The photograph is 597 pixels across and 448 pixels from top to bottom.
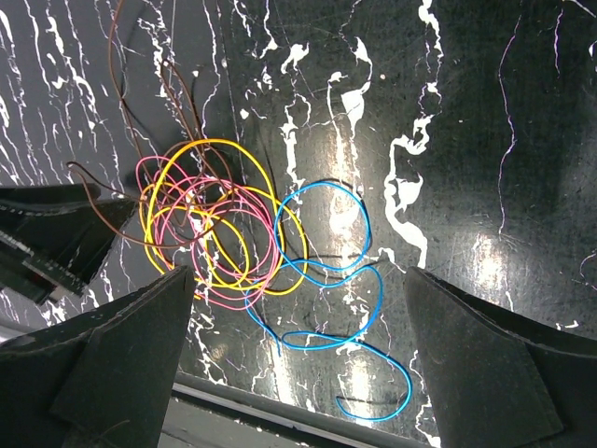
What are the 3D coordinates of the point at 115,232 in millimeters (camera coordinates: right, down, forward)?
(-148, 4, 288)

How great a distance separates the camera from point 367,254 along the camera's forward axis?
24.8cm

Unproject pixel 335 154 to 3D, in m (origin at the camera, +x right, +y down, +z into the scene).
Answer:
(0.021, -0.047, 0.235)

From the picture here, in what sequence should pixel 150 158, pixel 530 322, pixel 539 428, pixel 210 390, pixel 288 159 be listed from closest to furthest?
pixel 539 428 → pixel 530 322 → pixel 288 159 → pixel 150 158 → pixel 210 390

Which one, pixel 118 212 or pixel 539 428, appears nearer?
pixel 539 428

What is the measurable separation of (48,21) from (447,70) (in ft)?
1.089

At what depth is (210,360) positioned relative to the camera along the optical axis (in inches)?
14.40

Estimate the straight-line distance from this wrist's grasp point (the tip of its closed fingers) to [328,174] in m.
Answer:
0.109

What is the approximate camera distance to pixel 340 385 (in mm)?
299

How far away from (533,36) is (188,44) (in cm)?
21.2

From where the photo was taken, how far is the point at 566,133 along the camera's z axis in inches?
7.02

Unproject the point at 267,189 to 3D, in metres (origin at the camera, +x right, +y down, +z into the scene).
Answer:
(-0.025, -0.028, 0.267)

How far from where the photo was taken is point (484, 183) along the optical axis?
0.202 metres

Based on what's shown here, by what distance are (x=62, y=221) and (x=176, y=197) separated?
0.088 meters

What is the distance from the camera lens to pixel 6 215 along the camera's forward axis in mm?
221

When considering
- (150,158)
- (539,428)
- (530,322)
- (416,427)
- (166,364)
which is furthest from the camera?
(150,158)

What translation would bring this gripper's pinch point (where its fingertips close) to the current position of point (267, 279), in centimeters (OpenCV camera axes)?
(-2.6, 2.1, 14.1)

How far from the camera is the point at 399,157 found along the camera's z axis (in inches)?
8.58

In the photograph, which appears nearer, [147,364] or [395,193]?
[147,364]

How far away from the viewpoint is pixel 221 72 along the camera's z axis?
253mm

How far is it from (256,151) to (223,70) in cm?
5.9

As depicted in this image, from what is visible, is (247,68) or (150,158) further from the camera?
(150,158)

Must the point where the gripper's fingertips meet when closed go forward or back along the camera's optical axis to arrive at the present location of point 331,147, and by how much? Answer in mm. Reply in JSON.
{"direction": "forward", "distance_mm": 86}

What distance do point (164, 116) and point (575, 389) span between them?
29.9 cm

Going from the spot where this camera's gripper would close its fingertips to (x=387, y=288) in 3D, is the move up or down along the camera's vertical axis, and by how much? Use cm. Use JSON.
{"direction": "down", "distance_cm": 2.2}

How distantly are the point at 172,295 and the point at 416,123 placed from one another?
161 mm

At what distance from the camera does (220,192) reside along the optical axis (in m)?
0.288
